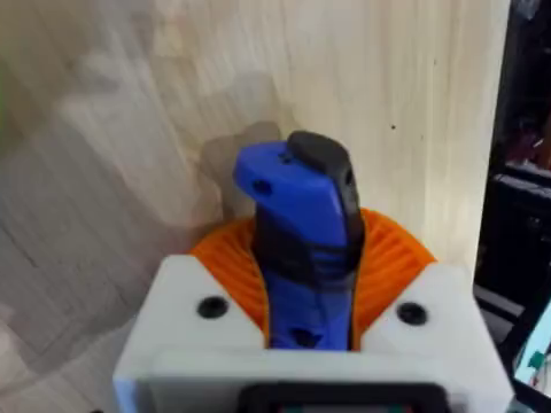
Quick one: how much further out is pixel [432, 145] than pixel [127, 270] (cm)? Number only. 15.4
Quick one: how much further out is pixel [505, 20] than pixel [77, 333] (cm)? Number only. 17.9
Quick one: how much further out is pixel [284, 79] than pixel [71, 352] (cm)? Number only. 2.6
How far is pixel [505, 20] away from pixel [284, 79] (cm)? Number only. 26.2
